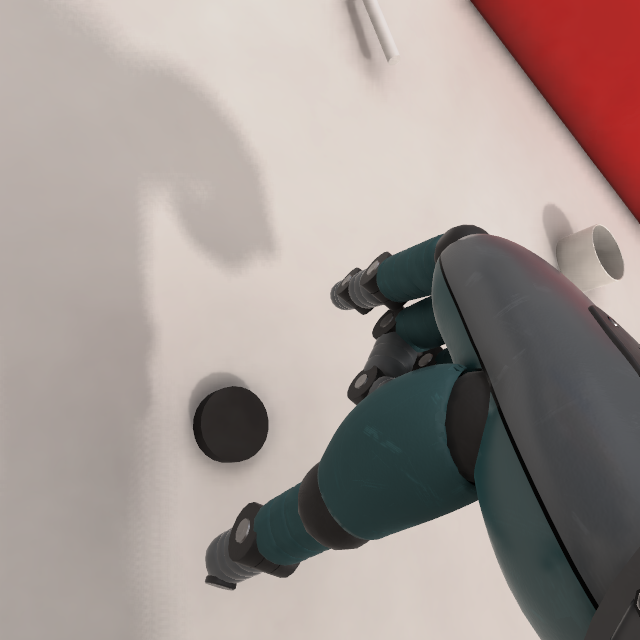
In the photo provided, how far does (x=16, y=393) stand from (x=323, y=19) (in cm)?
32.1

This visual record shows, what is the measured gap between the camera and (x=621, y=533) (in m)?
0.066

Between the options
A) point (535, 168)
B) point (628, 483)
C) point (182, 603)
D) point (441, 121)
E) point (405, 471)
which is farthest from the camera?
point (535, 168)

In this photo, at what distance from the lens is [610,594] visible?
63mm

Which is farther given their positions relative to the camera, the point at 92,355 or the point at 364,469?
the point at 92,355

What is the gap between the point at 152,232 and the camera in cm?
24.0

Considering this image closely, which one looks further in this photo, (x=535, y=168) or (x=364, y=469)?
(x=535, y=168)

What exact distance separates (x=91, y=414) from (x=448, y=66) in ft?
1.373

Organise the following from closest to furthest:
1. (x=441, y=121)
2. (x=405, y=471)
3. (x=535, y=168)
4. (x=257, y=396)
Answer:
(x=405, y=471)
(x=257, y=396)
(x=441, y=121)
(x=535, y=168)

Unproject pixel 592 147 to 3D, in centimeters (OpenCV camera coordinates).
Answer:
(31.1, -19.7, 57.3)

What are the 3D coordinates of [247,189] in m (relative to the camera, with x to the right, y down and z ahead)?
(-0.040, -0.073, 0.280)

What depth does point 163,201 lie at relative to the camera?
24.8 cm

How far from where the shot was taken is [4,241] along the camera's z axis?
20.1 centimetres

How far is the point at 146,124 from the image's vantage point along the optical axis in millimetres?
254

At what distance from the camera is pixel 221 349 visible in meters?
0.245

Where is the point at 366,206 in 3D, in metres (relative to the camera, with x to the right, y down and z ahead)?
(0.031, -0.076, 0.335)

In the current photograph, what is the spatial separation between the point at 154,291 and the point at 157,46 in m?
0.140

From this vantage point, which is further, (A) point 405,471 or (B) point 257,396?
(B) point 257,396

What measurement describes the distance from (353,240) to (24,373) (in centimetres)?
19.8

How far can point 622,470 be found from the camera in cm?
7.1

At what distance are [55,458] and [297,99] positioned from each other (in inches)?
9.87

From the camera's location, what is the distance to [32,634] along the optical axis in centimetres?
17.3

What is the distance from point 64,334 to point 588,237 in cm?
43.0
